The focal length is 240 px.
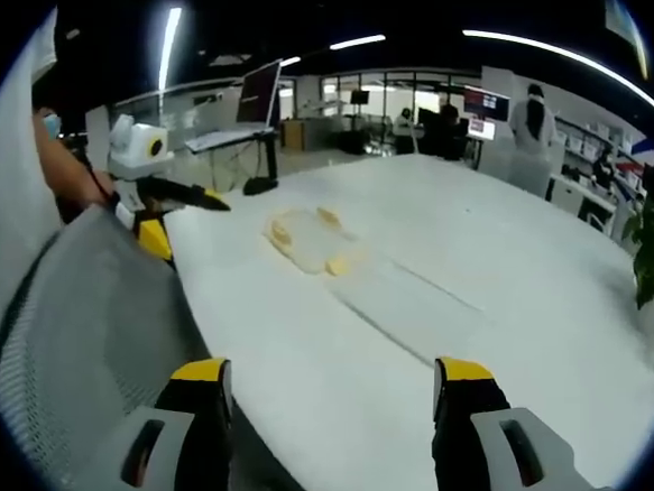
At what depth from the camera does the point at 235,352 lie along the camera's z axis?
21.2 centimetres

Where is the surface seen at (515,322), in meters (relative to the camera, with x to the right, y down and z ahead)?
(0.246, 0.100, 0.226)

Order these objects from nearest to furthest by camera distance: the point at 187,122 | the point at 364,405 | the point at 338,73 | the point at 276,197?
the point at 364,405 < the point at 276,197 < the point at 187,122 < the point at 338,73

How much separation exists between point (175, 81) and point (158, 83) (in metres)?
0.429

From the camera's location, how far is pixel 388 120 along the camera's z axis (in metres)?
4.656

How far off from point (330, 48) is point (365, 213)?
222.45 inches

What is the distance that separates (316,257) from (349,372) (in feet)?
0.610

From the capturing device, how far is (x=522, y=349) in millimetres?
191

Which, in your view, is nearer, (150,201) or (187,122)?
(150,201)

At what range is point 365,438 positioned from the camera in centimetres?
14.2

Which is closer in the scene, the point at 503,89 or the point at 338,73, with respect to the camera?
the point at 503,89

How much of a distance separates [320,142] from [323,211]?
16.028 feet

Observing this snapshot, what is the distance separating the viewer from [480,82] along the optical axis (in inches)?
127.81

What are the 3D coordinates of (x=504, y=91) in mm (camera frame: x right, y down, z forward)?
(3130, -2762, 2642)

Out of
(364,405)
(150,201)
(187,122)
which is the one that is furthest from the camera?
(187,122)

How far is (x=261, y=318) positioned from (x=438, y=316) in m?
0.205

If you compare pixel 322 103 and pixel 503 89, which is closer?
pixel 503 89

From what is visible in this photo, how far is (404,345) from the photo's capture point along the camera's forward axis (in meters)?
0.221

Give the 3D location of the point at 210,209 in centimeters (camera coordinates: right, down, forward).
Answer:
(-16.6, -5.2, 30.7)

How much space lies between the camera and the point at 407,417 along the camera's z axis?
155mm

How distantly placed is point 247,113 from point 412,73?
5266 millimetres

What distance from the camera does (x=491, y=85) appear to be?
287.1 cm

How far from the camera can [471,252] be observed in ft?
1.188
